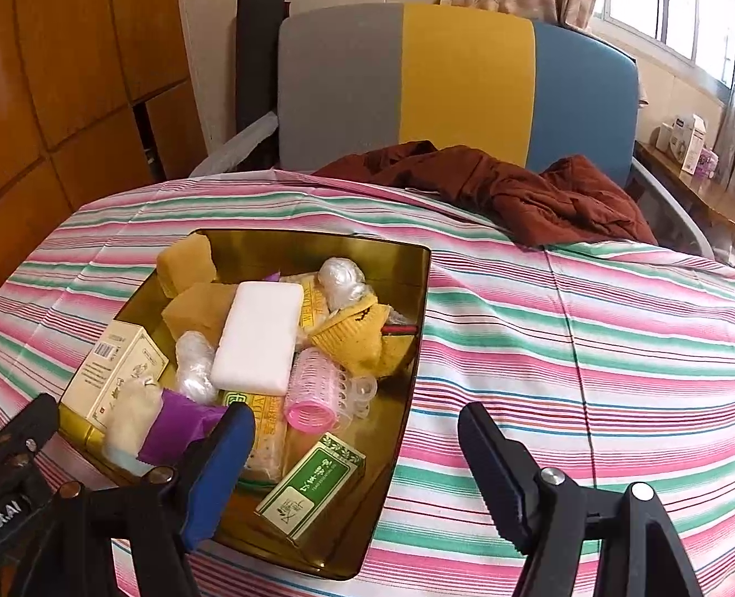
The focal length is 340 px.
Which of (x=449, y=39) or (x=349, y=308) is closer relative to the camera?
(x=349, y=308)

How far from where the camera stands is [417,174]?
0.495m

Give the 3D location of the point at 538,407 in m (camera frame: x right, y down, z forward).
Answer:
(0.143, 0.089, 0.249)

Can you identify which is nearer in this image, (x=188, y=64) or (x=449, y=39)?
(x=449, y=39)

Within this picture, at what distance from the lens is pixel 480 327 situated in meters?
0.309

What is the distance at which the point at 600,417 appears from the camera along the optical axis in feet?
0.780

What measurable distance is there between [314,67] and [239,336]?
3.056ft

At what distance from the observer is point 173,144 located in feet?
3.504

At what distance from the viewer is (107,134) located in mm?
749

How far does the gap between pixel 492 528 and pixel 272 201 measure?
492mm

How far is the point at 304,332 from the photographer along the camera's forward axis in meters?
0.287

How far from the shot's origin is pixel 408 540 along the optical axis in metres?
0.181

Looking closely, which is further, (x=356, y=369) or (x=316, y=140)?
(x=316, y=140)

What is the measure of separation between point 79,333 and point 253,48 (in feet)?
3.424

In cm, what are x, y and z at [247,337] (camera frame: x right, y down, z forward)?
(-9.2, 2.9, 24.8)

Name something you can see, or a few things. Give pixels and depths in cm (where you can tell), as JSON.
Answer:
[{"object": "yellow knitted sock", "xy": [355, 333], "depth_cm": 23.9}, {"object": "shallow rectangular gold metal tray", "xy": [408, 369]}, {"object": "pink plastic hair roller", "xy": [313, 389], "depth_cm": 21.9}, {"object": "green printed carton", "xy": [311, 486], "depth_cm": 17.6}, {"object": "white rectangular foam block", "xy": [259, 343], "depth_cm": 24.5}]

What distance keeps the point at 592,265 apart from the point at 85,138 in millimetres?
1239

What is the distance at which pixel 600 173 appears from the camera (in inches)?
23.66
